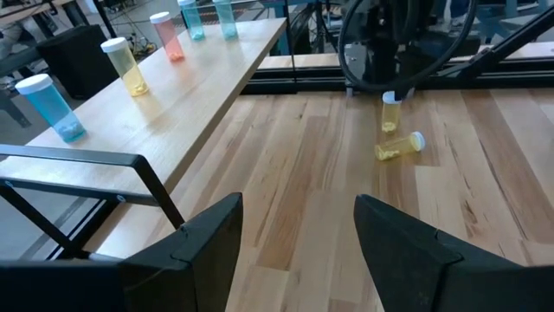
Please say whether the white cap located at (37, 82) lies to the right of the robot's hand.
Nope
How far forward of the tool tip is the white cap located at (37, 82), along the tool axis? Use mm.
Around 150mm to go.
